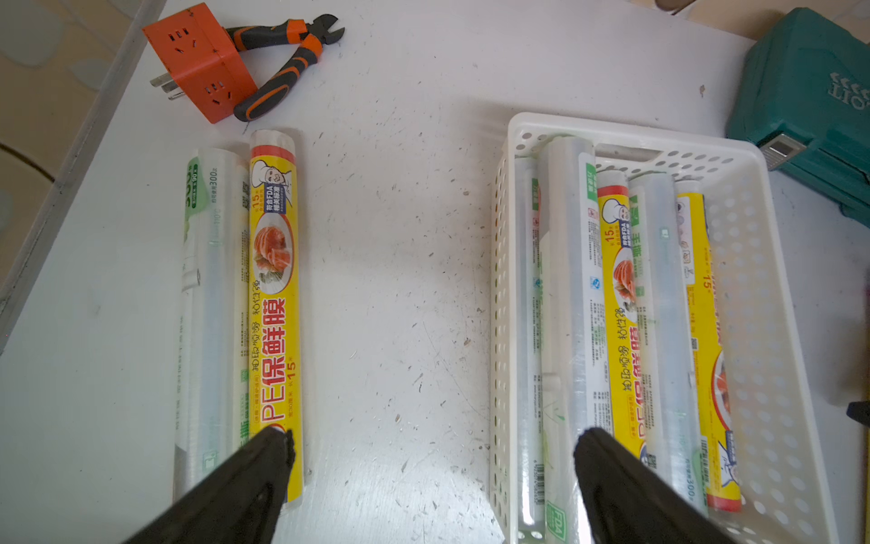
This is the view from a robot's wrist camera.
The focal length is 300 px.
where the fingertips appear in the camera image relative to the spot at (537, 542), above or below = above
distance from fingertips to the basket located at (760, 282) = 35.9 centimeters
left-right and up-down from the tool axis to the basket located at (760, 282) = right: 30.4 centimeters and down: 4.9 centimeters
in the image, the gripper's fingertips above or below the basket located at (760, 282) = below
